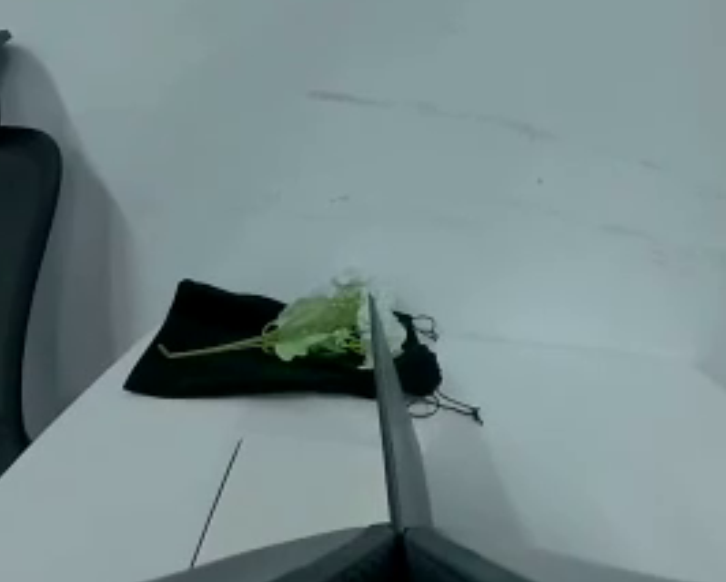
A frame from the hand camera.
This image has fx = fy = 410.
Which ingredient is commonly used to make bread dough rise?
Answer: Yeast
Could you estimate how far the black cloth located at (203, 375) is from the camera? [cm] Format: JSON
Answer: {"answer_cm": 40.8}
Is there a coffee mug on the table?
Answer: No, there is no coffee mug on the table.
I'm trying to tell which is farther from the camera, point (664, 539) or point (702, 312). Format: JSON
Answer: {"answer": "point (702, 312)"}
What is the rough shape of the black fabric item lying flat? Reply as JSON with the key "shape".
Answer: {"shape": "rectangular"}
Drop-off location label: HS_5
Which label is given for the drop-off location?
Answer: The drop-off location label is HS_5.
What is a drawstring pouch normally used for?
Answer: Storing and carrying small items
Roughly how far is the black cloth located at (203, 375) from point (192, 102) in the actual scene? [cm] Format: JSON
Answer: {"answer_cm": 37.1}
